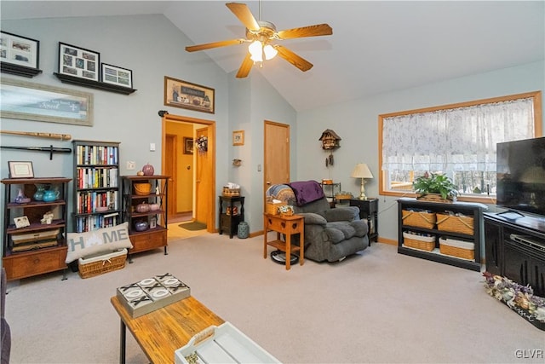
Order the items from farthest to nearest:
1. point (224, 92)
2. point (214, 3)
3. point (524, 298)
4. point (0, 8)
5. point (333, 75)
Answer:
point (224, 92)
point (333, 75)
point (214, 3)
point (0, 8)
point (524, 298)

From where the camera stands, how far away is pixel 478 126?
322 cm

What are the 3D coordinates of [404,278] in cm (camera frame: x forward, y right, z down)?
(273, 148, 108)

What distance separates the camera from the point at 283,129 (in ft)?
16.8

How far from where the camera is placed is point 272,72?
14.7 ft

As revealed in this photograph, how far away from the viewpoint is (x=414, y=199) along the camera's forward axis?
3488 mm

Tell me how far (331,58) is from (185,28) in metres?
2.49

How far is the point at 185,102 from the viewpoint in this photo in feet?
13.9

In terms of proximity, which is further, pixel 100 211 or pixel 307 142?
pixel 307 142

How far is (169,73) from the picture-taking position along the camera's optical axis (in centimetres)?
402

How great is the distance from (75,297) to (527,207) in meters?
4.49

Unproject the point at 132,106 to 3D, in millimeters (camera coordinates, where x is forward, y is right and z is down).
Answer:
(3650, -2091, -1131)

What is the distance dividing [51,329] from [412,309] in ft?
9.47

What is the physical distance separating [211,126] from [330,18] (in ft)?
8.87

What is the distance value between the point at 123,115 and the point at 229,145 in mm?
1872

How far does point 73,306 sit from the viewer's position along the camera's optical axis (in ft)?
7.07

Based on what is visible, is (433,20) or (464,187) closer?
(433,20)

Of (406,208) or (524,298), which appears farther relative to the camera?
(406,208)

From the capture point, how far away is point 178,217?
20.1 ft

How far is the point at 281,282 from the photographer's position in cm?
261

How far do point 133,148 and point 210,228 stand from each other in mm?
1963

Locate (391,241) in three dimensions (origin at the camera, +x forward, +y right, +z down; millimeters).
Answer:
(3975, 1931, 969)

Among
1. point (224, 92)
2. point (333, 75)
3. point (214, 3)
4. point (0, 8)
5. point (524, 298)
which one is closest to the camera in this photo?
point (524, 298)
